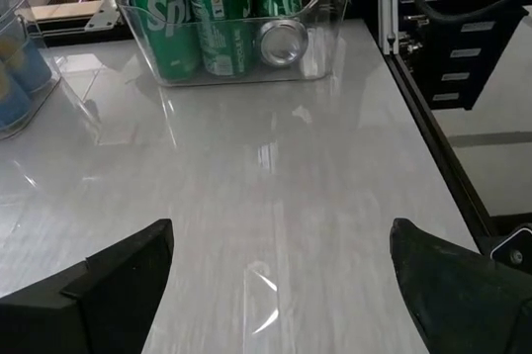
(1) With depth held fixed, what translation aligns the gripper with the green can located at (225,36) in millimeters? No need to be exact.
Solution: left: 41, then up: 85
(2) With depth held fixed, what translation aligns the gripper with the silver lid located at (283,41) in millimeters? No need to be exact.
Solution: right: 22, then up: 81
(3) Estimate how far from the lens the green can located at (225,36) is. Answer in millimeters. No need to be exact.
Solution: 350
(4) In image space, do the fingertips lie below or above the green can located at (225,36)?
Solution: below
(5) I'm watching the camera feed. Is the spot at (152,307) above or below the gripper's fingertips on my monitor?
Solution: below
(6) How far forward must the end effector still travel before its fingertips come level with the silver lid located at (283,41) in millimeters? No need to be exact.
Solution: 297
